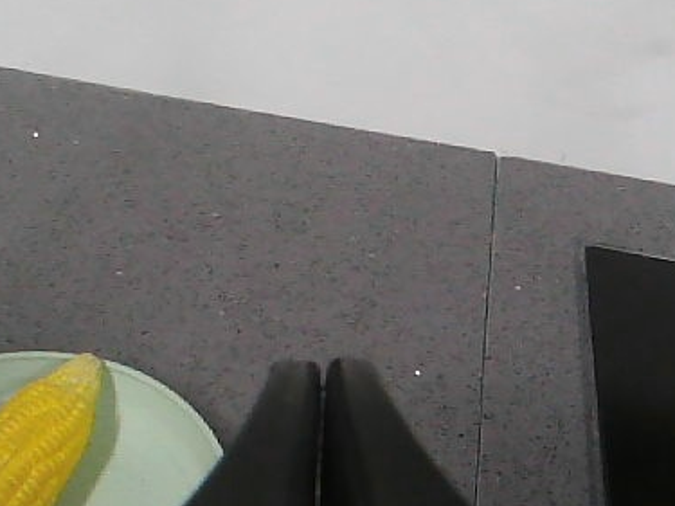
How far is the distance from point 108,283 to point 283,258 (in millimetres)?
105

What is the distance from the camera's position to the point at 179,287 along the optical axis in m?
0.52

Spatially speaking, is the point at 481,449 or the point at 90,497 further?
the point at 481,449

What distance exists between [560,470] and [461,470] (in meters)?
0.05

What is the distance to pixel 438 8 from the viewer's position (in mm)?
615

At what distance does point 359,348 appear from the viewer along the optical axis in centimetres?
48.7

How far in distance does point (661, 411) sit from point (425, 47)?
0.30 meters

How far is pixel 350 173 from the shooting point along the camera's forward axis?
627 mm

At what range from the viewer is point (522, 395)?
1.537 feet

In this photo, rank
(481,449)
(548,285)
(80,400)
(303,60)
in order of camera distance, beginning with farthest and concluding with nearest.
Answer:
(303,60) > (548,285) > (481,449) > (80,400)

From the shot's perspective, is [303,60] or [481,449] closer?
[481,449]

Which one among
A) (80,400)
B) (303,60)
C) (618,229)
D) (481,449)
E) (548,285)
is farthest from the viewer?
(303,60)

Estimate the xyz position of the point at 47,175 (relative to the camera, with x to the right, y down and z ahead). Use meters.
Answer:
(-0.198, -0.053, 0.603)

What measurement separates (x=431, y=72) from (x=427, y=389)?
10.74 inches

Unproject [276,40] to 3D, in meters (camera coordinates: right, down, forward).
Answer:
(-0.046, -0.158, 0.654)

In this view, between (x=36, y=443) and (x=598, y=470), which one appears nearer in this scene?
(x=36, y=443)

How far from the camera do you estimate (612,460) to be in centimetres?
44.9

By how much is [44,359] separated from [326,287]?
0.17 meters

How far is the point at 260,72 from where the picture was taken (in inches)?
26.48

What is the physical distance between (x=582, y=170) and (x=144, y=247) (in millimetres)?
322

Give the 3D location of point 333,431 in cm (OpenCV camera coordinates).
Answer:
(0.0, 1.9, 9.8)

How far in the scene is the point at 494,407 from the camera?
459mm

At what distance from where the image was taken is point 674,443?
46.3cm
